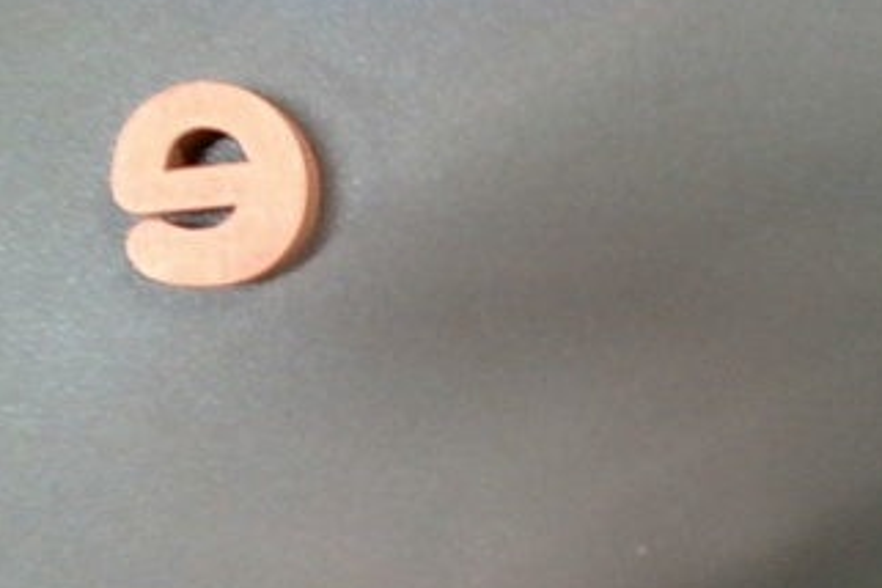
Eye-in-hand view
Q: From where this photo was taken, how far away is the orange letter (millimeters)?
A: 135 millimetres
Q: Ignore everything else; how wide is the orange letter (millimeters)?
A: 27 millimetres
